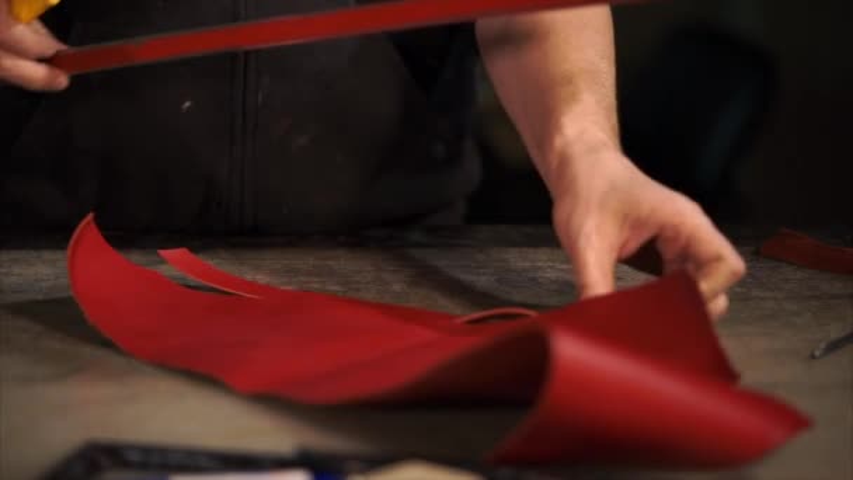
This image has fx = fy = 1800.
* **closest between point (603, 235) and point (138, 4):** point (603, 235)
* **camera range to the leather scrap located at (432, 355):** 1.26 m
* **point (598, 270)/point (13, 118) closer to camera:** point (598, 270)
* **d(point (138, 4), the leather scrap located at (432, 355)):** 0.72 m
* **3D distance between point (13, 118) and point (603, 235):** 0.73 m
